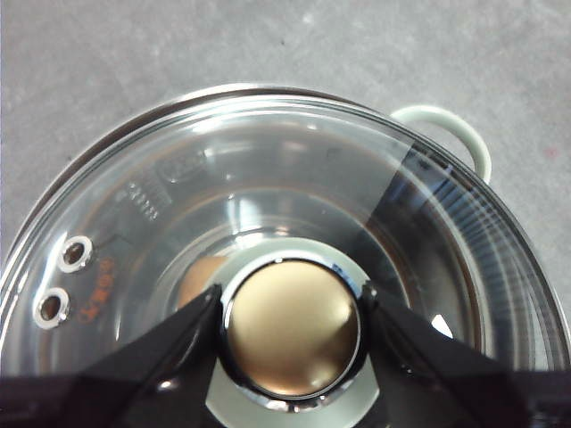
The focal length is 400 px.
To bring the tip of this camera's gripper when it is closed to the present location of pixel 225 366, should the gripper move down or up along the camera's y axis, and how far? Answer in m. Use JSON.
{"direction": "down", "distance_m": 0.021}

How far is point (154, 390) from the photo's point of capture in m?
0.091

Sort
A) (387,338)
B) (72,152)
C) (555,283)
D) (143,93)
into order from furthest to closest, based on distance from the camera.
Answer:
(143,93) → (72,152) → (555,283) → (387,338)

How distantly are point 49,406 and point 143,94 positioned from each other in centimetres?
36.0

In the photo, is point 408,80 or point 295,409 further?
point 408,80

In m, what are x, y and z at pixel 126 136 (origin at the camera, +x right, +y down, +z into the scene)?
(-0.072, -0.034, 0.177)

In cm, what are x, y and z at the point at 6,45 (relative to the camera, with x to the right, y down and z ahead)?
(-28.4, -16.9, 40.2)

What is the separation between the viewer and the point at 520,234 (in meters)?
0.174

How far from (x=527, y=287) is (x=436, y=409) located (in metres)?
0.103

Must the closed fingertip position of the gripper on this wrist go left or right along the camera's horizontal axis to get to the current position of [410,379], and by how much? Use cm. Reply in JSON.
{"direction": "right", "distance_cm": 3.1}

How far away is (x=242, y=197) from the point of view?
0.190 meters

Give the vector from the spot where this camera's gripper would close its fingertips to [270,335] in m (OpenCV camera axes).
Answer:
(-0.006, 0.010, -0.010)

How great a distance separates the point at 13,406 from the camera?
6.4cm

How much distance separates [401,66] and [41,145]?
348mm

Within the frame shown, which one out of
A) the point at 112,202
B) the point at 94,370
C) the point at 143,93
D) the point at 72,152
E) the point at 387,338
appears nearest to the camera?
the point at 94,370

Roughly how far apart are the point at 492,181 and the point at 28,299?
35.7 cm

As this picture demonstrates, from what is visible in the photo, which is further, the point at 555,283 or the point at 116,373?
the point at 555,283

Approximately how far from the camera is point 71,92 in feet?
1.259

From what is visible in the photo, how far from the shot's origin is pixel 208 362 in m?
0.125

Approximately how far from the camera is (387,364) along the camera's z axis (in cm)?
12.1

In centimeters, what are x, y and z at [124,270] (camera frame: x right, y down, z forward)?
(-7.6, 2.5, 18.3)

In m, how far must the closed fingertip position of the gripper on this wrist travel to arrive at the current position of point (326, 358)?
0.022

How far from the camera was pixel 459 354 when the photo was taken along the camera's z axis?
95 mm

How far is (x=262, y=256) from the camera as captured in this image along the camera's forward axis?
0.131 metres

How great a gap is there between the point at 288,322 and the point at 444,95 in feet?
1.136

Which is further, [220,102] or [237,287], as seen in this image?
[220,102]

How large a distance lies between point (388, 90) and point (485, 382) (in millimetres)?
354
